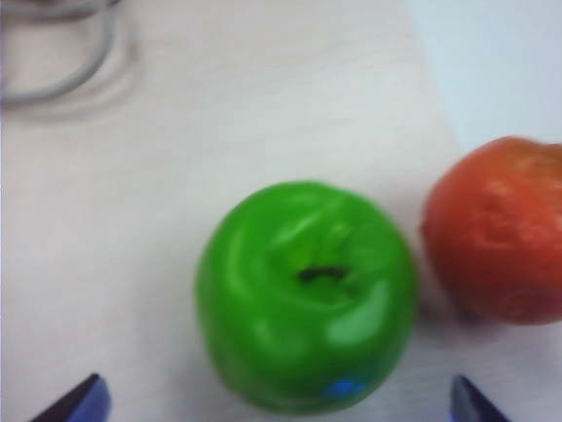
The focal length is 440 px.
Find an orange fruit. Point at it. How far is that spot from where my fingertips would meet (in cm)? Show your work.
Where the fingertips would meet: at (276, 382), depth ≈ 9.5 cm
Orange fruit: at (522, 227), depth ≈ 15.3 cm
Ahead = object depth - fingertip depth = 15.3 - 9.5 = 5.8 cm
Right of the fingertips ≈ 7.9 cm
Down from the fingertips ≈ -3.0 cm
Distance = √(ahead² + right² + down²) = √(5.8² + 7.9² + (-3.0)²) = 10.2 cm
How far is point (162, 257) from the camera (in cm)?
20.5
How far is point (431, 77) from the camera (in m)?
0.277
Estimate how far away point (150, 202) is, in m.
0.219
